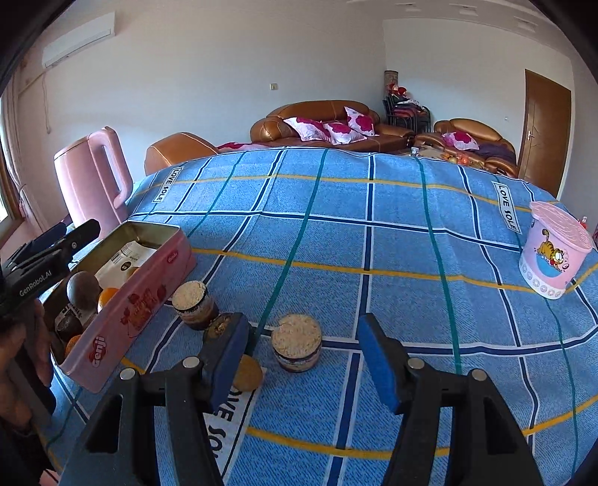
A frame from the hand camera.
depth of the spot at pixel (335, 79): 255.5cm
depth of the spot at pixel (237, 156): 39.3cm
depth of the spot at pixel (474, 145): 213.8cm
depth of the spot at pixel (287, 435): 11.1cm
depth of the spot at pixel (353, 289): 20.0cm
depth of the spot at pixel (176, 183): 39.3cm
